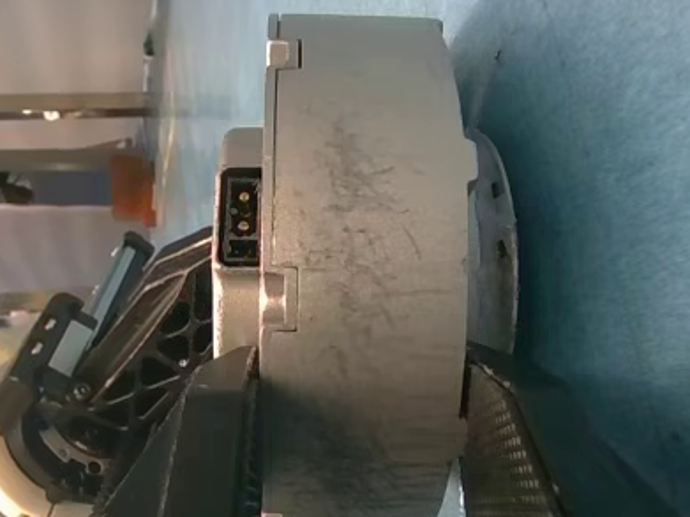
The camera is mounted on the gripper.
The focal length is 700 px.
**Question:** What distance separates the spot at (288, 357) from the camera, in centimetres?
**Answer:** Around 8.6 cm.

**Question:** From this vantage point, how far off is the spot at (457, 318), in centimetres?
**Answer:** Around 8.7 cm.

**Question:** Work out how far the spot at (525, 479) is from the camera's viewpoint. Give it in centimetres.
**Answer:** Around 7.0 cm.

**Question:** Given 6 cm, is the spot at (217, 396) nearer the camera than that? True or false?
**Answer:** False.

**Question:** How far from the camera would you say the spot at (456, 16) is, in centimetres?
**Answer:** Around 14.3 cm.

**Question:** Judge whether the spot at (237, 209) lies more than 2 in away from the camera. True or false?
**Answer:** True.

